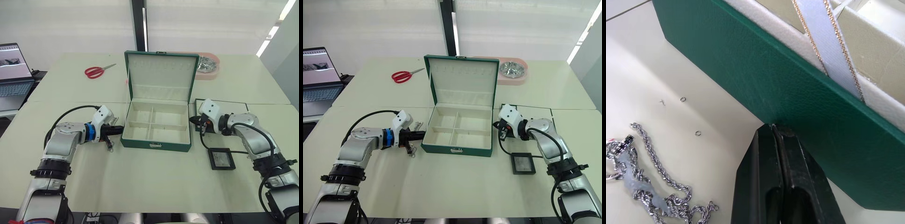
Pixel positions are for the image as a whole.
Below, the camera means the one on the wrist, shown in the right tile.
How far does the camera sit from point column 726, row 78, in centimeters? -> Approximately 10.6 centimeters.
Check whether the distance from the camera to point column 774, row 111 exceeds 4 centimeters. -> Yes.
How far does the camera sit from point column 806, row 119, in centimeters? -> Depth: 7.5 centimeters.
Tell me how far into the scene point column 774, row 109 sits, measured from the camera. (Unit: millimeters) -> The camera is 89 millimeters from point column 774, row 109.
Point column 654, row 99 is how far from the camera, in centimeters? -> Around 11.2 centimeters.
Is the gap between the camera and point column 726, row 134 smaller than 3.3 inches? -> No.
